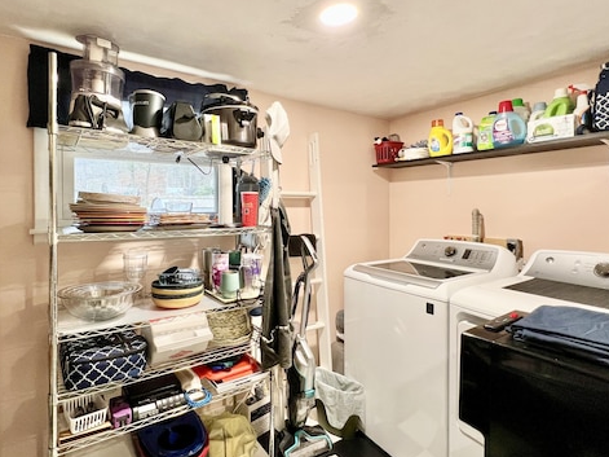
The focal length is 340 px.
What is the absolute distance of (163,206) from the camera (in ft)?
5.83

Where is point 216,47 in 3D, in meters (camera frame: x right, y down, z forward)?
(-0.42, -0.86, 1.52)

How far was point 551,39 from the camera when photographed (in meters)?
1.58

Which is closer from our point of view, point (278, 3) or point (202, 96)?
point (278, 3)

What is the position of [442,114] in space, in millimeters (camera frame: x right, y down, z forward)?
(1008, -851, 2557)

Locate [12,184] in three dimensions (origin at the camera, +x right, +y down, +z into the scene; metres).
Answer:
(-1.30, -0.20, 1.37)

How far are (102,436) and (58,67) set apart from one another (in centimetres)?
161

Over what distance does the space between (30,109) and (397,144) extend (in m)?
2.34

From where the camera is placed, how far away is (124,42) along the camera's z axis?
1.41m

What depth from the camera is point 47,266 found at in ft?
4.84

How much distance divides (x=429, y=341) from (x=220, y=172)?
131 centimetres

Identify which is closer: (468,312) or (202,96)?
(468,312)

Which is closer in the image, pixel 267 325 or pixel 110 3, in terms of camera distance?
pixel 110 3

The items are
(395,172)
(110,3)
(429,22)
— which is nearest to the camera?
(110,3)

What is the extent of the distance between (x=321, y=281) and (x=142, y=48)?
1752 mm

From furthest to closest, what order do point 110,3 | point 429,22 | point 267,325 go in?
point 267,325, point 429,22, point 110,3

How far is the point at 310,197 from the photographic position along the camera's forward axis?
94.3 inches

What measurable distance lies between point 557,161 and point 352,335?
1.58m

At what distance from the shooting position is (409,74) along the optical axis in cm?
194

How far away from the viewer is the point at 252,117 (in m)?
1.60

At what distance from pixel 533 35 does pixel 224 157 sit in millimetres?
1548

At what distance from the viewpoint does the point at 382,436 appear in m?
2.00

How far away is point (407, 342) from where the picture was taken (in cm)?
179
